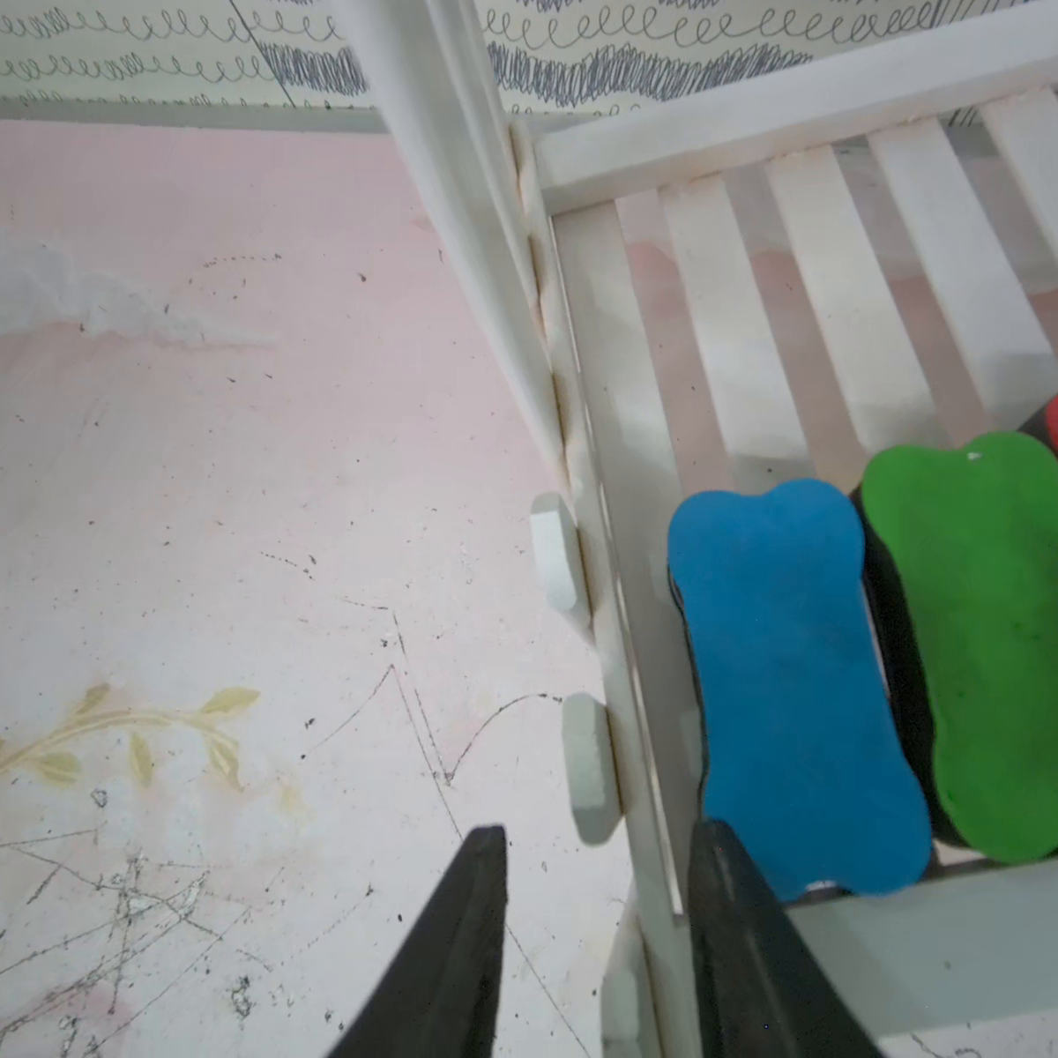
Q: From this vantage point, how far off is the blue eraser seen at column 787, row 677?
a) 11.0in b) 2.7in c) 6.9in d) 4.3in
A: d
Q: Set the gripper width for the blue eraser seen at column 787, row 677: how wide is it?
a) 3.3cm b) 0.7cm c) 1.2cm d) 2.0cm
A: a
